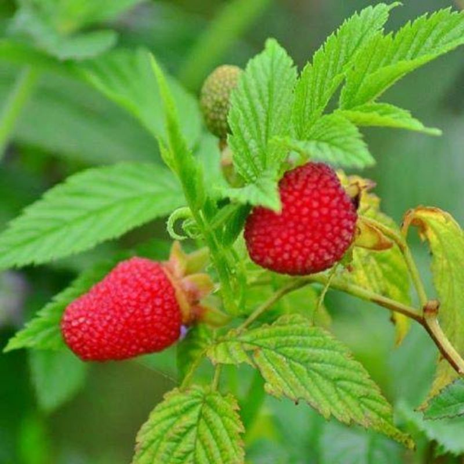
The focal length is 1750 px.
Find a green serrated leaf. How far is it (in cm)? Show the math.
Position in the image: (310, 372)
Edges: (232, 330), (411, 442)
Size in the image = sqrt((411 - 232)^2 + (442 - 330)^2) = 211 px
Real size: about 3.7 cm
Depth = focal length * real size / size in the image = 1750 * 3.7 / 211 = 30.7 cm
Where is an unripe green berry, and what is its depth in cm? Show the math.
Position in the image: (218, 98)
Edges: (213, 133), (224, 64)
Size in the image = sqrt((224 - 213)^2 + (133 - 64)^2) = 70 px
Real size: about 1.4 cm
Depth = focal length * real size / size in the image = 1750 * 1.4 / 70 = 35.0 cm
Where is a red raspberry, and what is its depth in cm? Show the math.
Position in the image: (124, 313)
Edges: (66, 342), (175, 289)
Size in the image = sqrt((175 - 66)^2 + (342 - 289)^2) = 121 px
Real size: about 2.2 cm
Depth = focal length * real size / size in the image = 1750 * 2.2 / 121 = 31.8 cm
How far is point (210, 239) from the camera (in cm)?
30.7
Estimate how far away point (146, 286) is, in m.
0.326
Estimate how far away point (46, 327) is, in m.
0.342
